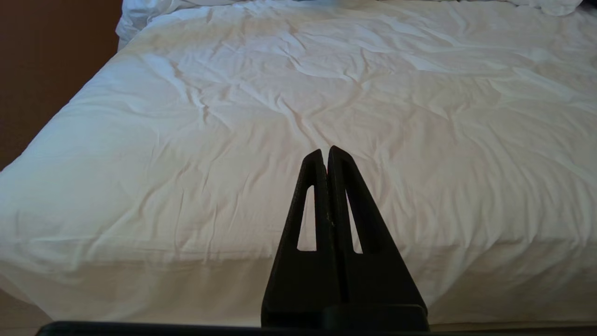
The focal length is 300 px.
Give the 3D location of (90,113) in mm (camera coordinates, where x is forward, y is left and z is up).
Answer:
(617, 427, 121)

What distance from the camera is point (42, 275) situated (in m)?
0.457

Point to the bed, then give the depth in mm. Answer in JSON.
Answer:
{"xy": [298, 117], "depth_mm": 595}

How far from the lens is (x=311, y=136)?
0.551 m

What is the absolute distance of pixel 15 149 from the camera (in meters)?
1.378

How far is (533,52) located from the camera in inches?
30.96

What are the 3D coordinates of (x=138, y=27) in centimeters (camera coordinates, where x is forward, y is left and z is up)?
(113.7, 60.3, 54.6)

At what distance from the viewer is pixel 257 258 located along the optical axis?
430 millimetres

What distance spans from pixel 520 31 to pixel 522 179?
68.9 cm

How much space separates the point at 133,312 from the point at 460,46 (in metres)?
0.995

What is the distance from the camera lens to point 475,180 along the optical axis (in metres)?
0.466

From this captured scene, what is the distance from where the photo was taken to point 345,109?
611 millimetres

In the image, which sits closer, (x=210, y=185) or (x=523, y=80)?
(x=210, y=185)

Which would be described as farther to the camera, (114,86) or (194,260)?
(114,86)

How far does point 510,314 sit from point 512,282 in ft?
0.316

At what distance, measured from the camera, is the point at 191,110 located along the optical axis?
2.025 feet

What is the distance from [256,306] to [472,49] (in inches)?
33.23

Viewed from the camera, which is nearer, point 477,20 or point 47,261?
point 47,261
